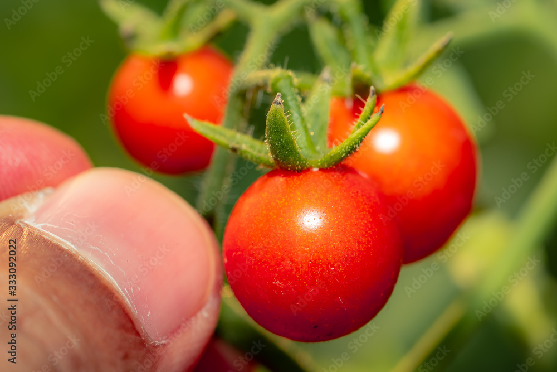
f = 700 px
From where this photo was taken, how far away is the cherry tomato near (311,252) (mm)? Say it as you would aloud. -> Fifty-eight millimetres
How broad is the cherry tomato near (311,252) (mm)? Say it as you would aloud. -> Fifteen millimetres
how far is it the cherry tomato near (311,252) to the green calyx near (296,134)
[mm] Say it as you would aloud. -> Eleven millimetres
